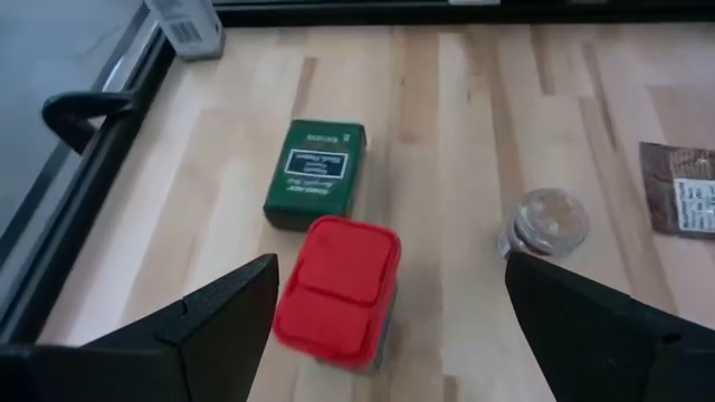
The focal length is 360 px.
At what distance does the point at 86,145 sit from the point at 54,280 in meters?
0.132

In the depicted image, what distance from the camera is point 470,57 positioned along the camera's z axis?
33.8 centimetres

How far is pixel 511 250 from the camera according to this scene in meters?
0.225

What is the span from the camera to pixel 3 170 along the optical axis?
1.457 metres

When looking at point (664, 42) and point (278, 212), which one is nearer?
point (278, 212)

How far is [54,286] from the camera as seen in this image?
257mm

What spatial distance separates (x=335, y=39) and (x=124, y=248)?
27.0 cm

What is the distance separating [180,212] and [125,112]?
11.5cm

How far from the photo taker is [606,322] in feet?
0.224

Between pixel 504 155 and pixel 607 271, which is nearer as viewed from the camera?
pixel 607 271

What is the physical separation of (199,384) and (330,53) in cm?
34.5

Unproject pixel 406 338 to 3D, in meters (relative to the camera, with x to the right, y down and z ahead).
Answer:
(0.029, 0.084, 0.227)

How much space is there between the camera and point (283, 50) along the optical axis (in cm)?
36.4

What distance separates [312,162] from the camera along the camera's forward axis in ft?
0.852

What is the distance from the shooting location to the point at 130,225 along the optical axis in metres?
0.282

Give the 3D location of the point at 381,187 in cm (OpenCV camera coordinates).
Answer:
(1.6, -1.3, 28.0)

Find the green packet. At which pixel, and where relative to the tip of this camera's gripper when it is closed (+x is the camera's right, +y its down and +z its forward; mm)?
(314,175), offset (-42, -39, 145)

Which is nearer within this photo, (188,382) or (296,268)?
(188,382)

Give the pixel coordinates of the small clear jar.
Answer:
(544, 221)
